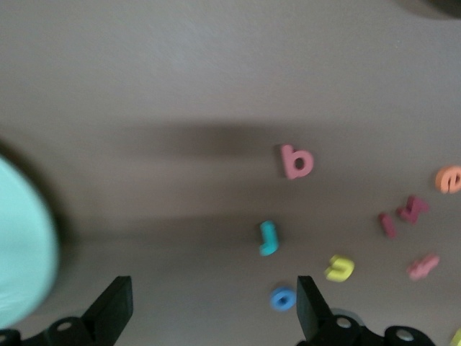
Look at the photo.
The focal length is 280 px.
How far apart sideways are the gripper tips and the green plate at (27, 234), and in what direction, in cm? left by 17.2 centimeters
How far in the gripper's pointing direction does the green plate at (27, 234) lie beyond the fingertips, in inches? about 3.2 inches
